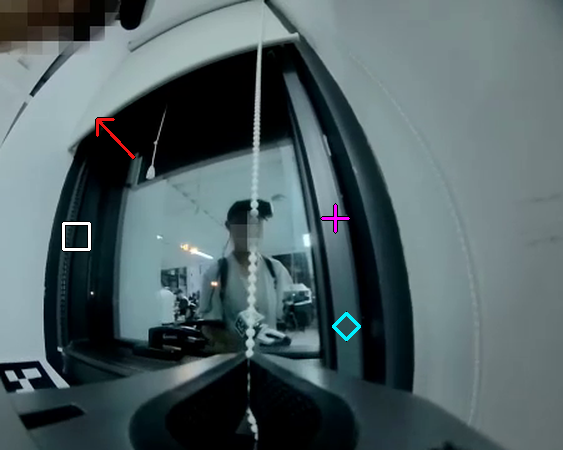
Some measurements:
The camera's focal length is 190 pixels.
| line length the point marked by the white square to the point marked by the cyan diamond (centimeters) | 69.0 |
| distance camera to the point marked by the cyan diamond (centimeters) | 21.1 |
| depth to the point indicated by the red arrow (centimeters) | 43.4 |
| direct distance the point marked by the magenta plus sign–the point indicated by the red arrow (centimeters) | 78.5 |
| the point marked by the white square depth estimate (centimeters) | 35.7 |
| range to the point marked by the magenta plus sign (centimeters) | 25.9 |
